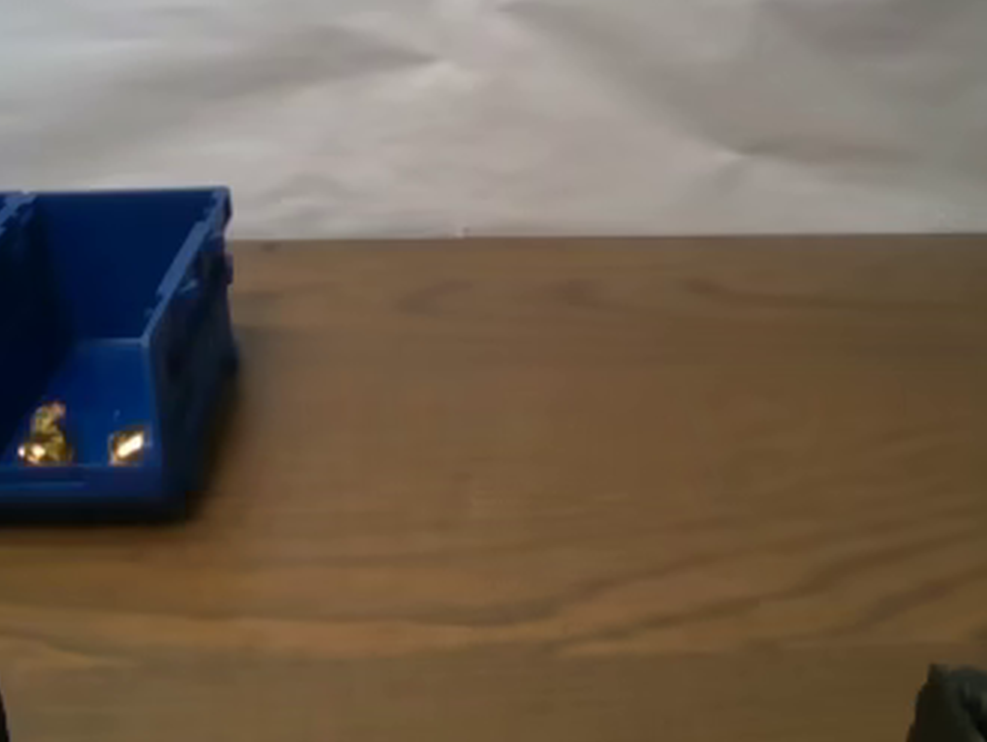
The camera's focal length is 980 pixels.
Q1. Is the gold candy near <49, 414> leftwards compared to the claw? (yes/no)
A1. Yes

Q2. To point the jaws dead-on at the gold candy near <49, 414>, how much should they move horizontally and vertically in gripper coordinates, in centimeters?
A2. You'd move 18.5 cm to the left and 14.2 cm down.

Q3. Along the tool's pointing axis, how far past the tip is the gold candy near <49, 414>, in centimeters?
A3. 28.3 cm along the approach axis.

